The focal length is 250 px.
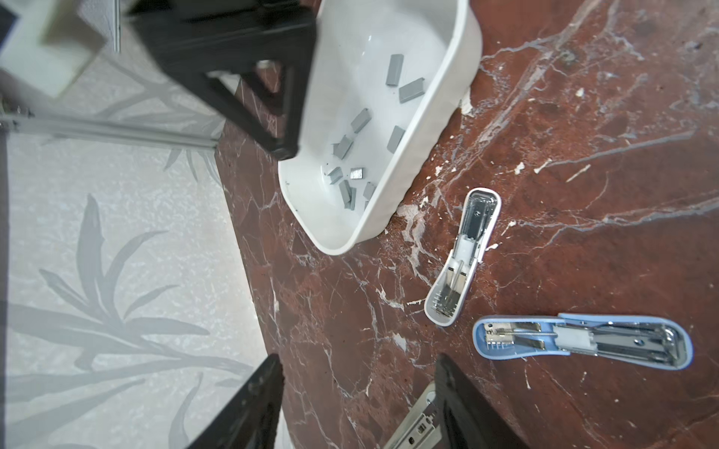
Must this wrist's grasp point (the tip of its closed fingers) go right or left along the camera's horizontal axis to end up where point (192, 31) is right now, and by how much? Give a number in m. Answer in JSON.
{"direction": "left", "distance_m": 0.061}

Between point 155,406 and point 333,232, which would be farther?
point 155,406

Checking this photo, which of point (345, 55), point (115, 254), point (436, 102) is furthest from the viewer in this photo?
point (115, 254)

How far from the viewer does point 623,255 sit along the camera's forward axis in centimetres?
16.1

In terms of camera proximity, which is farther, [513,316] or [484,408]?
[513,316]

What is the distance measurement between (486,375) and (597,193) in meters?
0.162

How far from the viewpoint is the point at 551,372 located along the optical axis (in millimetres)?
192

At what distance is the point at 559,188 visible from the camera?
0.181 meters

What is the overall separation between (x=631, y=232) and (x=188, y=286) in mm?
681

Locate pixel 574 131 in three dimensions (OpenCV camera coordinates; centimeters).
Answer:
(14.8, -5.9, 17.3)

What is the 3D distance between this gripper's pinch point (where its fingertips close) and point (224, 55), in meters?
0.127

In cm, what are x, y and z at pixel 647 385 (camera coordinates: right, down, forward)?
(18.1, 9.5, 15.8)

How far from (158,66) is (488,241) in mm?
235

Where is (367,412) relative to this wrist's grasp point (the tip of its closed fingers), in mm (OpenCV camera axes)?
(12, 184, 241)

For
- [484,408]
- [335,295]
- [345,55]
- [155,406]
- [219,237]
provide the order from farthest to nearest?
[219,237], [155,406], [335,295], [345,55], [484,408]

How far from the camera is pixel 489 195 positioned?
209 millimetres

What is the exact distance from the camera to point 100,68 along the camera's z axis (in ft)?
1.626

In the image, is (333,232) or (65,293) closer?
(333,232)

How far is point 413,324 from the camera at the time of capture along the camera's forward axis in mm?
276

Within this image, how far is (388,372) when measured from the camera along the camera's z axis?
30.6cm

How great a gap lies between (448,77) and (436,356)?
238 mm

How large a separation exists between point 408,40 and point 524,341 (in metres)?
0.269

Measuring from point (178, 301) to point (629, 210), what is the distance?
0.679m

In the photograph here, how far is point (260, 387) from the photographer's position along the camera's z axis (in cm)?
7.5

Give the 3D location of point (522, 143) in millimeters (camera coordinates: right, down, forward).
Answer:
(126, -58, 194)

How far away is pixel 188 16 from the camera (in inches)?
3.51

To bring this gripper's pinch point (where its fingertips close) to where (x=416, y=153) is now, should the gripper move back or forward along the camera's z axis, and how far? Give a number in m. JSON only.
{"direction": "forward", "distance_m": 0.122}
